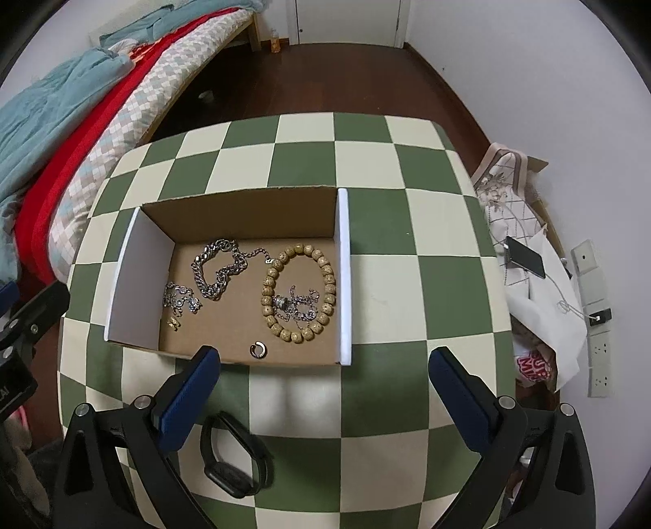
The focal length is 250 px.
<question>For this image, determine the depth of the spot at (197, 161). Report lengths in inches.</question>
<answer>10.8 inches</answer>
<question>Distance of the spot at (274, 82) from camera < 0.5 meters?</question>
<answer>no</answer>
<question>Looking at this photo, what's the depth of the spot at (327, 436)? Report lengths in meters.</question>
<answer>0.172 meters</answer>
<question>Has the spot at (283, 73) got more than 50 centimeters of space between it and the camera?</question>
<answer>yes</answer>
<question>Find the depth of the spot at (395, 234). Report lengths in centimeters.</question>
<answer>23.3 centimeters</answer>
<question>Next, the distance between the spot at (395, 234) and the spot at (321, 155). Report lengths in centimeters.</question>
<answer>12.9 centimeters</answer>
